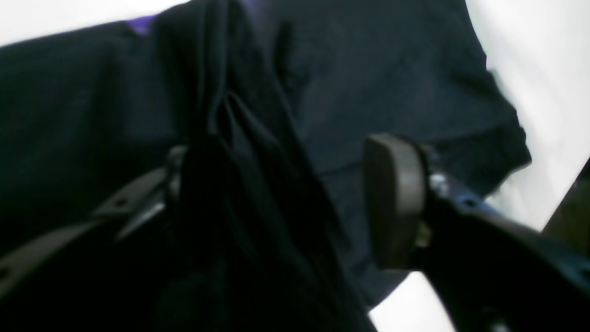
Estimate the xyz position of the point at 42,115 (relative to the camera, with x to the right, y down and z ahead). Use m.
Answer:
(-0.076, -0.015, 0.094)

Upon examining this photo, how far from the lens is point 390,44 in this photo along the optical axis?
192 mm

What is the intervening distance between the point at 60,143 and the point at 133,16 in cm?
5.7

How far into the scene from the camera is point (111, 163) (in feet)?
0.334

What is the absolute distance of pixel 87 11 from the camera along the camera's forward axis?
119 mm

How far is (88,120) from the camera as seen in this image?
3.93 inches

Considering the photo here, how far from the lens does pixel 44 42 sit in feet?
0.347

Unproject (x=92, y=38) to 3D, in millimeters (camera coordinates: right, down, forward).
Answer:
(-70, -44, 109)

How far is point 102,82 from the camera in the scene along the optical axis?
0.334 feet

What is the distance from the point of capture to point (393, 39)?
193 mm

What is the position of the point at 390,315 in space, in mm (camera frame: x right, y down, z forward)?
(56, 88, 189)

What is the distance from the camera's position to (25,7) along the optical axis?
0.359 ft

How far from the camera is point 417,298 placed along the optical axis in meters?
0.199
